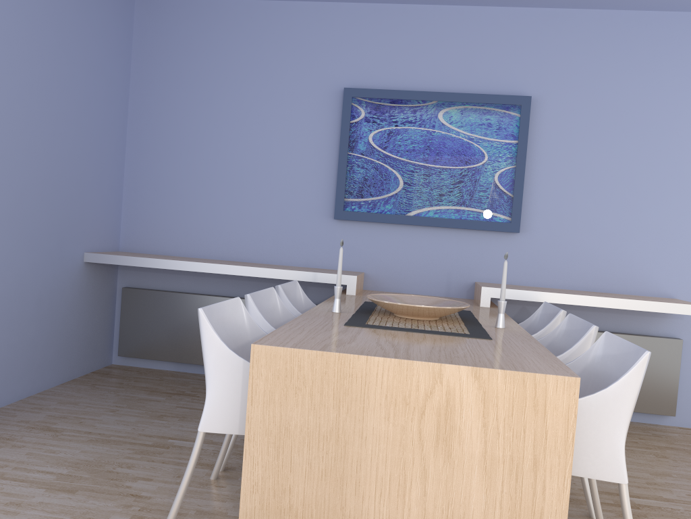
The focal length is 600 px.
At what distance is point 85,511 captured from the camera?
7.22ft

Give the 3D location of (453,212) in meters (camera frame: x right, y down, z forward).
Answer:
(0.73, -0.32, 4.03)

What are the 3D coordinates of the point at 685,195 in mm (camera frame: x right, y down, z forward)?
(2216, -416, 3903)

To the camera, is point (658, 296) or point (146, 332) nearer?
point (658, 296)

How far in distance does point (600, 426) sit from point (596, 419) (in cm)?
2

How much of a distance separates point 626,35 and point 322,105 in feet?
6.76

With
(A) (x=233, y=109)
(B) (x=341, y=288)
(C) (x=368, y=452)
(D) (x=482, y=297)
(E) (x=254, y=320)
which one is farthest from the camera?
(A) (x=233, y=109)

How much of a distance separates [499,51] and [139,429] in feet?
10.6

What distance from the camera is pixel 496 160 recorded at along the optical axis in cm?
399

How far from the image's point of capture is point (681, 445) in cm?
356

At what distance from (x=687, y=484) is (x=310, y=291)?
2.49 meters

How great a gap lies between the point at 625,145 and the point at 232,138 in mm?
2677

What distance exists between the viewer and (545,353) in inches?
83.9

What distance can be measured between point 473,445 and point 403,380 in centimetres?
28

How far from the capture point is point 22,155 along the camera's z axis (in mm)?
3288

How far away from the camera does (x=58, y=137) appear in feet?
11.8

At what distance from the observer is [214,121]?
4.30 m

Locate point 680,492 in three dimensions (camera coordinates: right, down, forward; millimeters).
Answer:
(1577, 1098, 2817)

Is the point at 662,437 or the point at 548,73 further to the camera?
the point at 548,73

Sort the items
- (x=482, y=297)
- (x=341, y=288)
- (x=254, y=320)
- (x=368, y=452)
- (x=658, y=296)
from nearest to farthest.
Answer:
(x=368, y=452) < (x=254, y=320) < (x=341, y=288) < (x=482, y=297) < (x=658, y=296)

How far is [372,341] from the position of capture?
6.91 ft

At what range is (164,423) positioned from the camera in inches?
127

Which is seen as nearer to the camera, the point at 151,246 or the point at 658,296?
the point at 658,296
